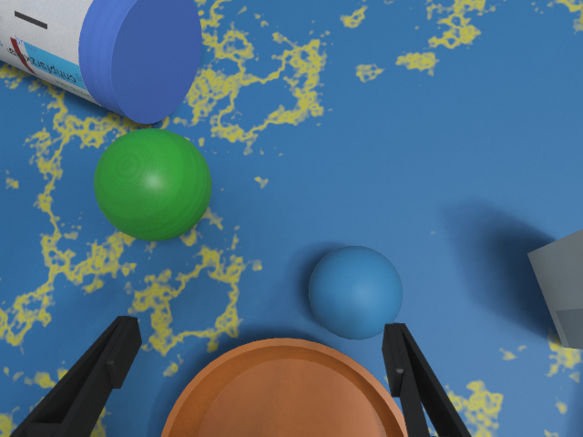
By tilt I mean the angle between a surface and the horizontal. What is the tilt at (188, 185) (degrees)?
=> 61
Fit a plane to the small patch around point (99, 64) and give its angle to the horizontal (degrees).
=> 42
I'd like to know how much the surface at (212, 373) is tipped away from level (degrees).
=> 80
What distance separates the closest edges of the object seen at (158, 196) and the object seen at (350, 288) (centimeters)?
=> 4.7
